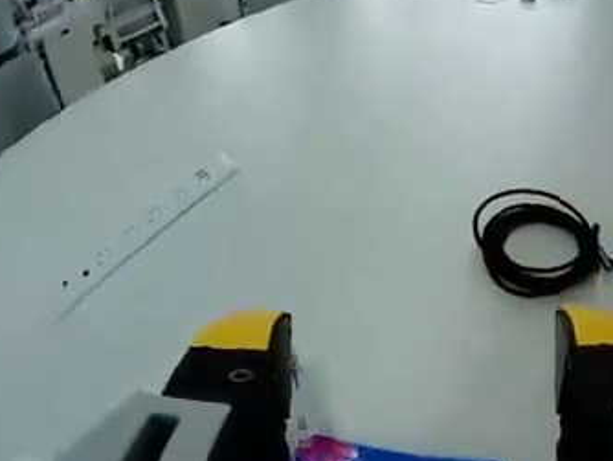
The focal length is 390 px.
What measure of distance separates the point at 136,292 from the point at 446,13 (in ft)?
2.983

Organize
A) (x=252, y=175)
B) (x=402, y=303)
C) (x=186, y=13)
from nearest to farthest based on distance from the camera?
1. (x=402, y=303)
2. (x=252, y=175)
3. (x=186, y=13)

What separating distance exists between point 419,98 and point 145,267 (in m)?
0.430

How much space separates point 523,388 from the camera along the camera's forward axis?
226 mm

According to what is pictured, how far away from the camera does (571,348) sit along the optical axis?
7.8 centimetres

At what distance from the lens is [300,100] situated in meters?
0.575

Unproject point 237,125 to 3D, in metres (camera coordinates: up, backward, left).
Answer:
(0.146, -0.550, 0.105)

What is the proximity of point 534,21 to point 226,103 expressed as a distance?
2.454 ft

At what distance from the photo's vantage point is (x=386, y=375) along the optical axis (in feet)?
0.867

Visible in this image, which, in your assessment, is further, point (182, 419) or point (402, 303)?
point (402, 303)

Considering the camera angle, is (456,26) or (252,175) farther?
(456,26)

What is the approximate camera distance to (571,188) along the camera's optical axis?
33.7 centimetres

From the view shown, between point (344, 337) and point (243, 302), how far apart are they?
95 mm

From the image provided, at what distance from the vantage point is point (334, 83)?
0.598m

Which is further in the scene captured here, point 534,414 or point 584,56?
point 584,56

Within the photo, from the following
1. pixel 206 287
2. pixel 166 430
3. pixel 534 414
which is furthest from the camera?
pixel 206 287

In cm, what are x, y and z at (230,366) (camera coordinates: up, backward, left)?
(-3.1, -8.5, 1.9)

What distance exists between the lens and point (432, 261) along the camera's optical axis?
0.324m

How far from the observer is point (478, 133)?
1.431 feet

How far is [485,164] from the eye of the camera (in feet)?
1.292

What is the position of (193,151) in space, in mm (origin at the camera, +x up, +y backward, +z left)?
(101, -523, 163)

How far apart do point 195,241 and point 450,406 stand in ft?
0.936

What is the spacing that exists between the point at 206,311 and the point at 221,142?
272mm
